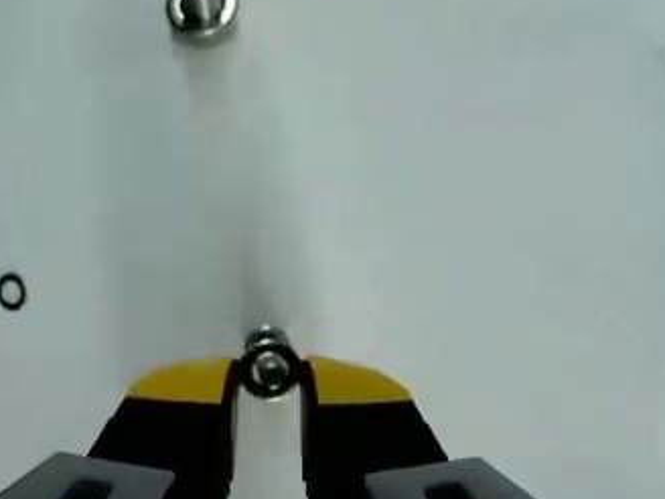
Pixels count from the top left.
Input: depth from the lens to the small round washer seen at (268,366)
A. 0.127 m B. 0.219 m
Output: A
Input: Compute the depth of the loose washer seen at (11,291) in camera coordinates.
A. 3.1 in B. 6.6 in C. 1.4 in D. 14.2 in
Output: B
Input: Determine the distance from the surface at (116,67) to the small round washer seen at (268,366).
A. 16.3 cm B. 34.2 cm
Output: A
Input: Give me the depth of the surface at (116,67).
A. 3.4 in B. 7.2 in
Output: B
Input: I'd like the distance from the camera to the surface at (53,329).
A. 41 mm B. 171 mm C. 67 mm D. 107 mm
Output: B
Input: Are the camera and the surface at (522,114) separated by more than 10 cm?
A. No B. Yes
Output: B
